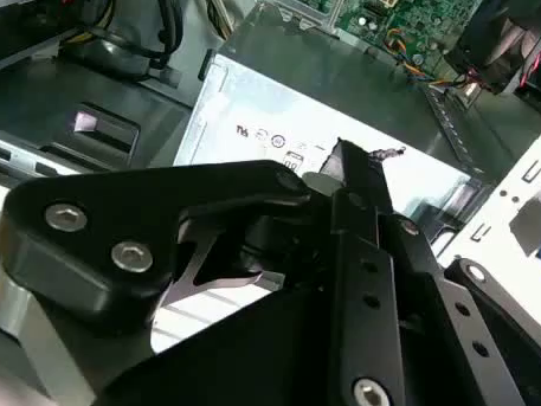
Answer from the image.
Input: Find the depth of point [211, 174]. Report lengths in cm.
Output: 10.5 cm
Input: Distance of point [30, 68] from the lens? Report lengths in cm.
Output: 32.1 cm
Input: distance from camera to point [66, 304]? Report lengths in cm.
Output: 7.4 cm
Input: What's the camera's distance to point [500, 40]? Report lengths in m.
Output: 0.230 m
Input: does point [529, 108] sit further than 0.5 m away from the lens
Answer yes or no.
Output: No
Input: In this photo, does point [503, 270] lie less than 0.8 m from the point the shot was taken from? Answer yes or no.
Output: Yes
